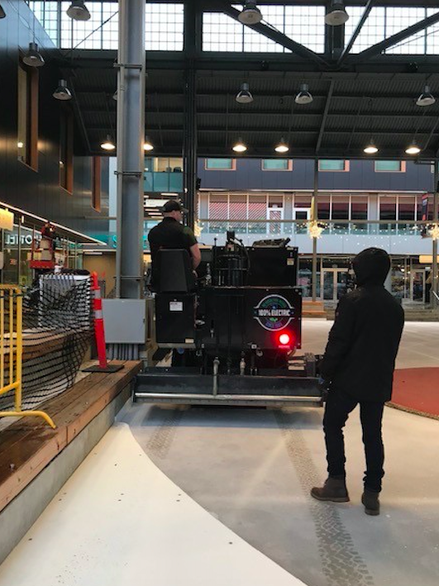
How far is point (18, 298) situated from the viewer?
3231 mm

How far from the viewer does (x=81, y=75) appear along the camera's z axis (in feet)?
46.5

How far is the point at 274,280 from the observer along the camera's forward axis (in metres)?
5.55

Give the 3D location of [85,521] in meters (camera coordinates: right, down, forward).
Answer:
(-0.75, 1.28, 2.58)

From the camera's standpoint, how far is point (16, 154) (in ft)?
40.7

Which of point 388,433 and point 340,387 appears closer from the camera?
point 340,387

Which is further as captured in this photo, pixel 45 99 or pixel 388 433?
pixel 45 99

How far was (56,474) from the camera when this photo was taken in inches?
114

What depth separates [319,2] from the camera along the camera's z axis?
1300 cm

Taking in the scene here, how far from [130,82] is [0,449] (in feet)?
16.1

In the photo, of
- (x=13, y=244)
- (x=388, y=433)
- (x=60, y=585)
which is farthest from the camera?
(x=13, y=244)

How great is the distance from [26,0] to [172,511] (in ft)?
48.6

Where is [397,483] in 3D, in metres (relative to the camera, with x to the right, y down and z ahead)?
(1.24, 1.34, 3.25)

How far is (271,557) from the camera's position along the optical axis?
2305mm

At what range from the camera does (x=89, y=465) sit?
3.39 m

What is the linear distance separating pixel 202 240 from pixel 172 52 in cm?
1396

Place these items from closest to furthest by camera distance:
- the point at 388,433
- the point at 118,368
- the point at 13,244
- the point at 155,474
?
the point at 155,474
the point at 388,433
the point at 118,368
the point at 13,244

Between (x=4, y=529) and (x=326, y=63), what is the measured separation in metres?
13.6

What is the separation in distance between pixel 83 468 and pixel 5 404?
1.46m

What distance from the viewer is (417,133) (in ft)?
54.8

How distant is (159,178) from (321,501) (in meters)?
16.1

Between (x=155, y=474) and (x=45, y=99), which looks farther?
(x=45, y=99)

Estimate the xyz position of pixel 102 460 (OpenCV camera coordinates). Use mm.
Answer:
(-879, 1266, 3501)
